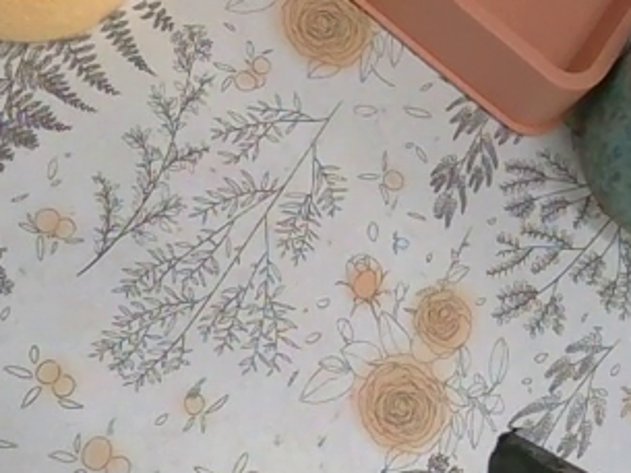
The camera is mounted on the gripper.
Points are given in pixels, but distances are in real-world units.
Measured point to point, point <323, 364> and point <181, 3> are 17 cm apart.
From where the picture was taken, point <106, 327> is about 35 cm away.
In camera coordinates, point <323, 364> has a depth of 37 cm.
